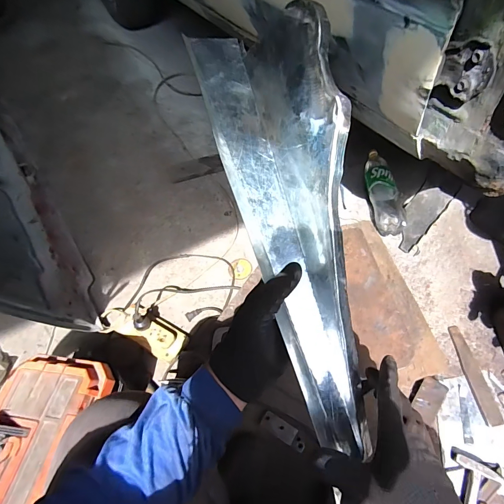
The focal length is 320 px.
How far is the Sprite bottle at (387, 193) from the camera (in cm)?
106.6
